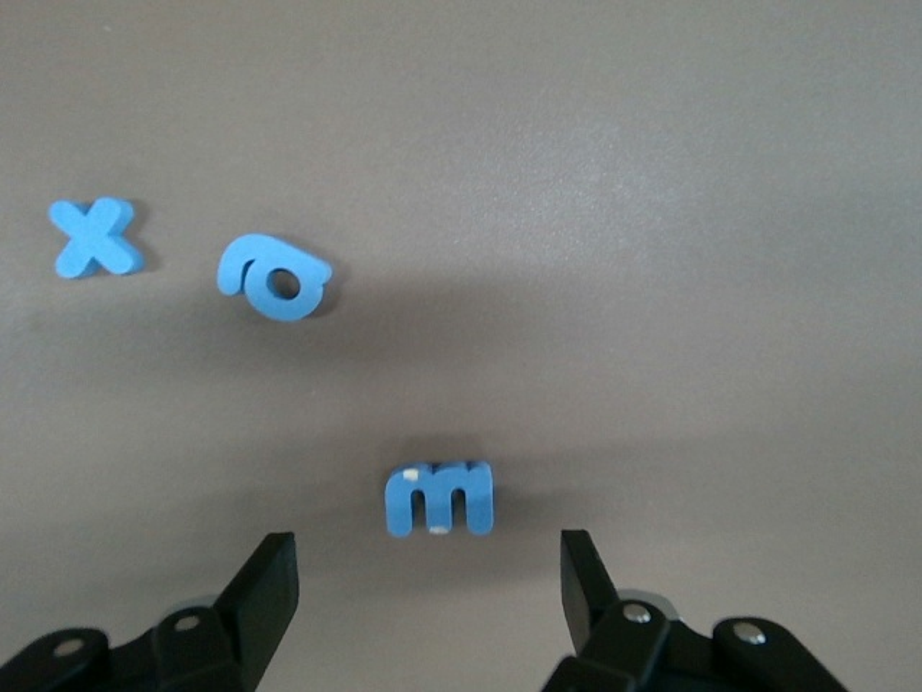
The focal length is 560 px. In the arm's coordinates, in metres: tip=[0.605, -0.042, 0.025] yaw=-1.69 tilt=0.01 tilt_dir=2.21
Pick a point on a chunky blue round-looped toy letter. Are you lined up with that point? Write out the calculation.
Chunky blue round-looped toy letter: pixel (248, 265)
Spot straight below the gripper: (432, 514)
Gap right in the image ≈ -0.058 m
Gap up in the image ≈ 0.084 m
Image right, in the arm's axes = (cos(yaw), sin(yaw)) = (cos(-1.69), sin(-1.69)) = (-0.119, -0.993)
Image up, in the arm's axes = (-sin(yaw), cos(yaw)) = (0.993, -0.119)
Move = gap right × image right + gap up × image up = -0.058 × (-0.119, -0.993) + 0.084 × (0.993, -0.119) = (0.090, 0.048) m
Goal = tip + move = (0.605, -0.042) + (0.090, 0.048) = (0.695, 0.006) m
Distance to move = √(0.090² + 0.048²) = 0.102 m
Lined up (within 0.02 m)? 0.102 ≥ 0.02, so no
